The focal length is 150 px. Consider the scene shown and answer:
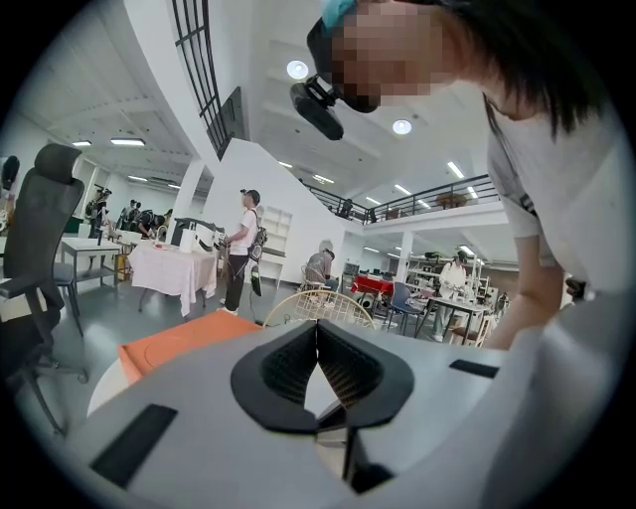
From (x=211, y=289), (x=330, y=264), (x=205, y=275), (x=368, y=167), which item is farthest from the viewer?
(x=368, y=167)

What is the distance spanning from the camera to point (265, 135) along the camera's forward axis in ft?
17.167

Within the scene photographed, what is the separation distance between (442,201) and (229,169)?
572.9 cm

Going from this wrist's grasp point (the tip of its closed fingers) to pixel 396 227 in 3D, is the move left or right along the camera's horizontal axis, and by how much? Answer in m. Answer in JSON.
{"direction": "right", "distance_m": 2.645}

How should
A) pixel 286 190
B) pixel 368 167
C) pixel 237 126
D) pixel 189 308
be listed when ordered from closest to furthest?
pixel 189 308 < pixel 286 190 < pixel 237 126 < pixel 368 167

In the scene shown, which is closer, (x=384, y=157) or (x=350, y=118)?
(x=350, y=118)

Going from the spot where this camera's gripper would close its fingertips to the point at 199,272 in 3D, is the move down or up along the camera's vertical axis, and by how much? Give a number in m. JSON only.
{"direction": "down", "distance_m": 0.138}

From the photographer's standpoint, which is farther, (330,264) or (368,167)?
(368,167)

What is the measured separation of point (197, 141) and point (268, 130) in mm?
4279

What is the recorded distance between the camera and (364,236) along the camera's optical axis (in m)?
6.325

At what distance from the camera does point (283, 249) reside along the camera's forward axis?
3.597m

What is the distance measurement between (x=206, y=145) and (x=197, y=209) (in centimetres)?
327.1

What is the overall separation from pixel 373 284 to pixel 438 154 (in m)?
5.377

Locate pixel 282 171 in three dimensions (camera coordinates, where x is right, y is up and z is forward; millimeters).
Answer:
(-887, 2102, 3578)

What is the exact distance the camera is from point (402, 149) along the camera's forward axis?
4491 mm

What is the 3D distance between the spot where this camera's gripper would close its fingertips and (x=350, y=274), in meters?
7.344

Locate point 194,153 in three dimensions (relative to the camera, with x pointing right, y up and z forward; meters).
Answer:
(-2.301, 1.854, 2.035)

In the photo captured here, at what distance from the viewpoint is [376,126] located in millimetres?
4028

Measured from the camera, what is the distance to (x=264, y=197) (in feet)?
11.244

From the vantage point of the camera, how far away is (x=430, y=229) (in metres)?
3.444

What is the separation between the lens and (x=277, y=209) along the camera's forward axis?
353.8cm

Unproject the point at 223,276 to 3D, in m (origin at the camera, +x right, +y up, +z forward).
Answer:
(-1.895, -0.504, 2.724)

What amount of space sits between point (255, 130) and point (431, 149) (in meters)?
6.505

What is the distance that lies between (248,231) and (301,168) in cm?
692.2

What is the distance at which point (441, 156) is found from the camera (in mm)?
3903

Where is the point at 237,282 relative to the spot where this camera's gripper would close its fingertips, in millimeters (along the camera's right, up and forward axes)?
(-890, -288, 1415)

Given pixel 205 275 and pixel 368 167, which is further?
pixel 368 167
